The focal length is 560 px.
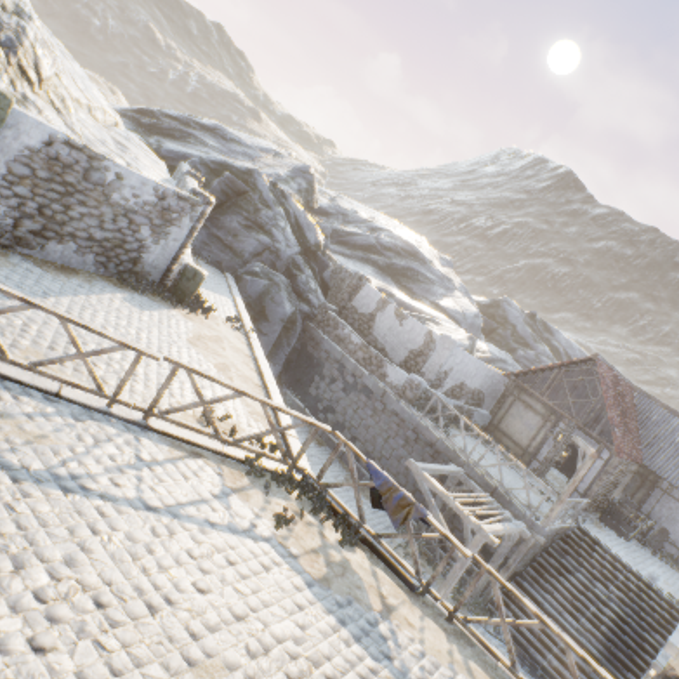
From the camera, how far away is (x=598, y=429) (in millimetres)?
22546

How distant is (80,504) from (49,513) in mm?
437

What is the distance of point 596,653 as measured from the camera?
1689cm

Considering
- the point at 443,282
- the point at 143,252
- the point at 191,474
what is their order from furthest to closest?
the point at 443,282
the point at 143,252
the point at 191,474

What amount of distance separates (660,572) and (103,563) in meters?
22.4

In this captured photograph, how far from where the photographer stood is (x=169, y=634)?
6.36m

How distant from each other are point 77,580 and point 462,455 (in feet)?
51.5

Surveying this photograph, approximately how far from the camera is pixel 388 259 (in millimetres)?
36839

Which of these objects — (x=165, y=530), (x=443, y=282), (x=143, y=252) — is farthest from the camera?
(x=443, y=282)

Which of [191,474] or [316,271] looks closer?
[191,474]

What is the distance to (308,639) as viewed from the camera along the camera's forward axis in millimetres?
7389

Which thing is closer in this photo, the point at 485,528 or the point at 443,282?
the point at 485,528

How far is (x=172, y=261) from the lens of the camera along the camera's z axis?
1718cm

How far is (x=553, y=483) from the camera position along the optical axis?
25.0 m

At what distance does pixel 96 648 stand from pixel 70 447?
331 cm

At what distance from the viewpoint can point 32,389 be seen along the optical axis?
9.17 m

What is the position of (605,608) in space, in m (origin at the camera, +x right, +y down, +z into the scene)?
(9.01, 9.05, 18.06)

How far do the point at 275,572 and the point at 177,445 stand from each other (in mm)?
2937

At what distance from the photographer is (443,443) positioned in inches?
810

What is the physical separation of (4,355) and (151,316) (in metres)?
6.11

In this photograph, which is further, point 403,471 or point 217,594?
point 403,471

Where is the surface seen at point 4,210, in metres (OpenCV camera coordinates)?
(-7.31, -2.88, 13.25)

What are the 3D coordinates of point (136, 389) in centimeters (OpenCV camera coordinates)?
(-371, 92, 1099)
